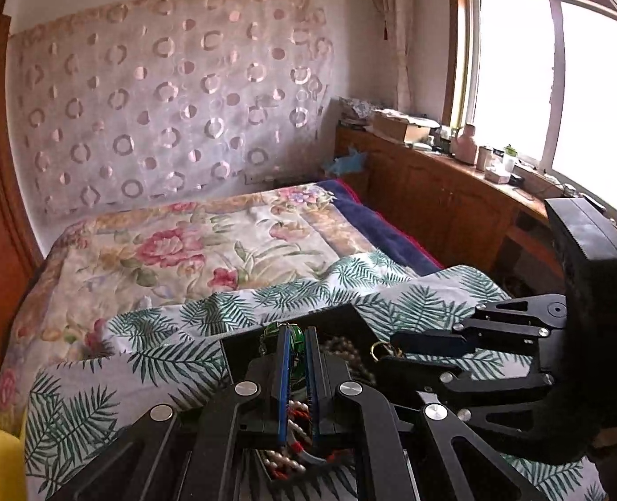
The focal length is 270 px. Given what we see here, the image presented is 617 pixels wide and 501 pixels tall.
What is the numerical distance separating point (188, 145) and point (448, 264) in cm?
180.6

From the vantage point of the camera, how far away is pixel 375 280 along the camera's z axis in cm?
78.8

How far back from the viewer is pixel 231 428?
61mm

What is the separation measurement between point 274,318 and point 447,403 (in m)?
0.541

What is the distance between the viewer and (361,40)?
67.52 inches

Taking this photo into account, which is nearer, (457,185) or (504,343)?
(504,343)

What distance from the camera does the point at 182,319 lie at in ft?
2.007

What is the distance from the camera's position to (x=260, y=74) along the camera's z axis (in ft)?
5.207

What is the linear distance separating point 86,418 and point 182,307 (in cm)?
49.5

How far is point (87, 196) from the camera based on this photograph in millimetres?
1421

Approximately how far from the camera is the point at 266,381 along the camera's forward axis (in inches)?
3.32

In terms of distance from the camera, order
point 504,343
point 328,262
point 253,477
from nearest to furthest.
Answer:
point 504,343 < point 253,477 < point 328,262

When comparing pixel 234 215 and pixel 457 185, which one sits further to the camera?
pixel 457 185

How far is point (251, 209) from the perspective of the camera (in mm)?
1179

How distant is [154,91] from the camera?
4.375 feet

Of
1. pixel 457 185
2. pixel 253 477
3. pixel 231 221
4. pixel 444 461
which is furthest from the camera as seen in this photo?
pixel 457 185

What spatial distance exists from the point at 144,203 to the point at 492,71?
258.9 cm

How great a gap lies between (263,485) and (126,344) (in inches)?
19.73

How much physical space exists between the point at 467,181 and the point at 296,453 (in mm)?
1407

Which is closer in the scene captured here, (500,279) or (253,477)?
(253,477)

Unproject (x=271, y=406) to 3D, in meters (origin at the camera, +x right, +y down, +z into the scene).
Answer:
(-0.011, 0.046, 0.072)

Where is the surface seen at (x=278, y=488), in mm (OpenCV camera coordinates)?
(-22, 184, 152)

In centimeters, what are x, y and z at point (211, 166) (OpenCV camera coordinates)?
(-67.9, -60.3, 180.3)
